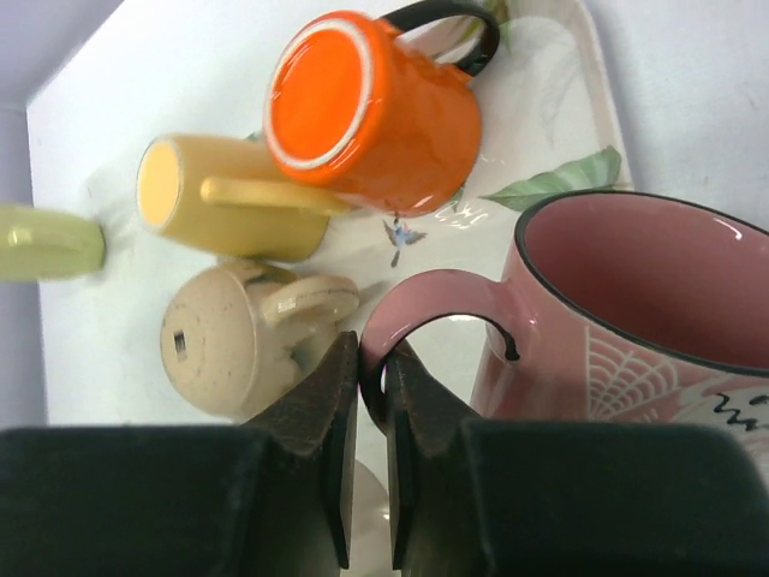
Input: Would a robot that believes the orange mug at (375,123) is further right than the yellow mug at (212,192) in this view be mistaken?
Options: no | yes
Output: no
Input: With two side-by-side cameras at this spot, which would have the bigger pixel offset between views: the orange mug at (375,123) or the curved handle at (412,303)?
Options: the curved handle | the orange mug
Output: the curved handle
Input: If the pink mug at (629,303) is ranked as less distant from the camera than the yellow mug at (212,192), is that ranking correct or wrong?
Options: wrong | correct
Output: correct
Input: Compared with the curved handle at (412,303), does the orange mug at (375,123) need the focus ring turned more toward infinity?
Options: yes | no
Output: yes
Input: Which side of the yellow mug at (212,192) would you tap to send it toward the middle of the picture, left or right?
Options: left | right
Output: left
Input: If the curved handle at (412,303) were pushed straight toward the pink mug at (629,303), which way would it move from the camera's view, right or left?
Options: left | right
Output: right
